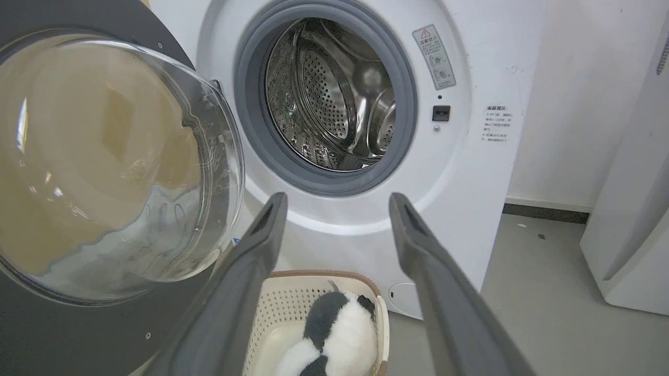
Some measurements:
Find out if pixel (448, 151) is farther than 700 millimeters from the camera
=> nope
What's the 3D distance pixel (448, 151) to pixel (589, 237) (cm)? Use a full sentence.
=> The estimated distance from pixel (589, 237) to pixel (448, 151) is 60.4 centimeters.
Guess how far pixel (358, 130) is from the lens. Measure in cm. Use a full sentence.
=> The estimated depth of pixel (358, 130) from the camera is 82.0 centimeters.
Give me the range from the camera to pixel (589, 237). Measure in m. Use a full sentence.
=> In camera coordinates, pixel (589, 237) has a depth of 0.647 meters.
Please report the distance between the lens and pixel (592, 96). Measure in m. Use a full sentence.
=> The z-distance from the camera to pixel (592, 96) is 0.636 meters.
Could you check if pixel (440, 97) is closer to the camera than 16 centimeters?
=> nope
